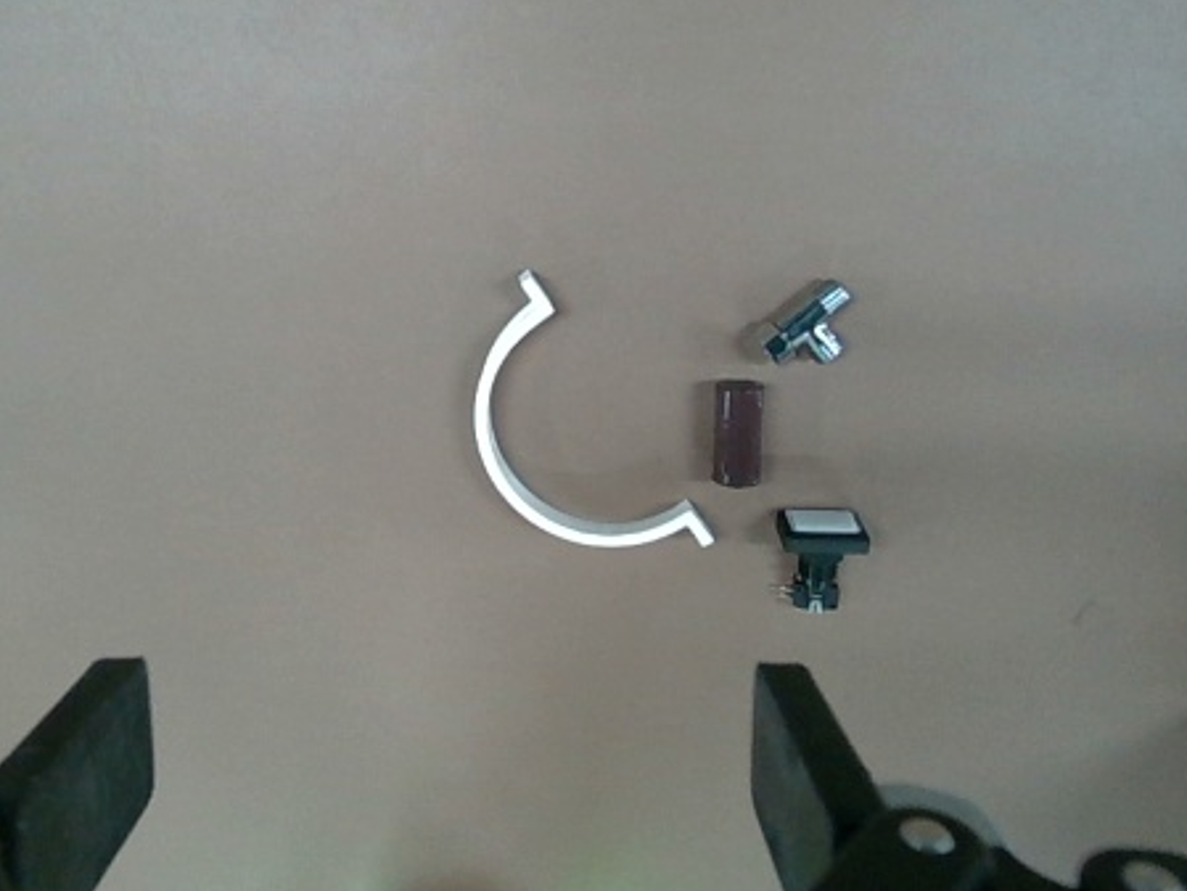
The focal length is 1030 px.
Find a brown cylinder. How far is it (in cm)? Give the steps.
Position in the image: (738, 400)
Endpoints: (736, 487), (739, 382)
Apparent size = sqrt((739 - 736)^2 + (487 - 382)^2) = 105 px
Real size ≈ 6.4 cm
Depth = focal length * real size / apparent size = 1030 * 6.4 / 105 = 62.8 cm
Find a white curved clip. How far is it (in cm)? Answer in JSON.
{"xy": [556, 522], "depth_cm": 63.1}
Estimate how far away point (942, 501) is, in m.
0.634
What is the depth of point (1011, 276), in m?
0.608
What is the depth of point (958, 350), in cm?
61.7
